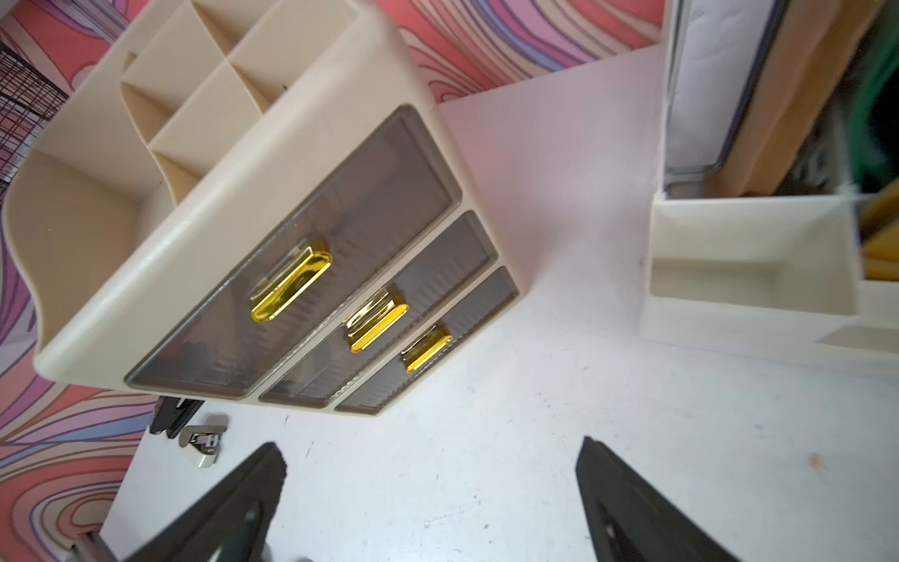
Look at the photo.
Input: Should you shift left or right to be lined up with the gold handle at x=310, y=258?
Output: Should be left.
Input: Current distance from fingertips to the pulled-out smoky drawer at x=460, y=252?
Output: About 14.3 cm from the pulled-out smoky drawer at x=460, y=252.
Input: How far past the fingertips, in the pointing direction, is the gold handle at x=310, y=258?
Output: Close to 9.0 cm.
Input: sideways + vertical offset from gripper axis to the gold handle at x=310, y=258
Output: The in-plane displacement from the gripper axis to the gold handle at x=310, y=258 amounts to 6.6 cm to the left and 2.3 cm up.
